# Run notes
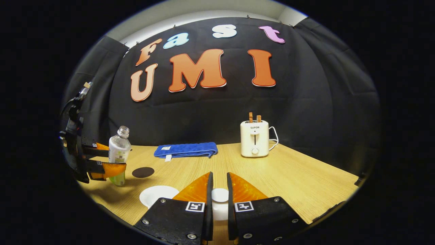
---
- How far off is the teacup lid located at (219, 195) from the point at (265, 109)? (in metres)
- ~0.669 m
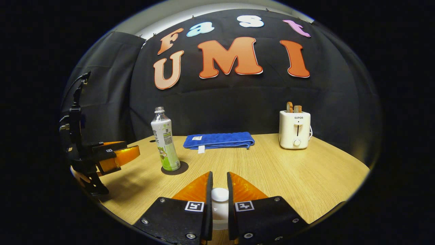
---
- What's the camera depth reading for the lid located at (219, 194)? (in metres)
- ~0.094 m
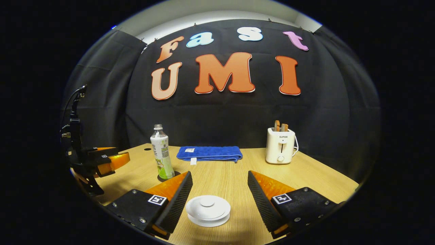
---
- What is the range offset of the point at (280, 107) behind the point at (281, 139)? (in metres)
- ~0.197 m
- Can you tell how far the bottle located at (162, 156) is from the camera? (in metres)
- ~0.293 m
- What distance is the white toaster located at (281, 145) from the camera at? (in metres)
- ~0.412 m
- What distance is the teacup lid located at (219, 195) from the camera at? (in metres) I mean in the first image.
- ~0.090 m
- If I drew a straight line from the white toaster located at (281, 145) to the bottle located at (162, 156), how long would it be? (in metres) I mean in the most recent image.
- ~0.469 m
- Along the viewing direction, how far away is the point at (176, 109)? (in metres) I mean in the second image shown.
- ~0.743 m
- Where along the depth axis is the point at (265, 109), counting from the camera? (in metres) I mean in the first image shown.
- ~0.652 m
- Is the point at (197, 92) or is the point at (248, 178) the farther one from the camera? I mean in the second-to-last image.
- the point at (197, 92)
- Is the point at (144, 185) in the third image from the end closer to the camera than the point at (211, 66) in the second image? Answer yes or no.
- yes
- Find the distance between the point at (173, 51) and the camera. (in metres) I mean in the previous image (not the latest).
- ~0.660 m
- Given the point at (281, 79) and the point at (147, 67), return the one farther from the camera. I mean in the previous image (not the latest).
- the point at (147, 67)
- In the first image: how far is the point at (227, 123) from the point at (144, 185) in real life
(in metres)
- ~0.576 m
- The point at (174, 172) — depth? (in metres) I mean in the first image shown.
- ~0.351 m
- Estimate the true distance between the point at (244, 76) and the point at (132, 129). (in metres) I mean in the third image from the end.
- ~1.010 m
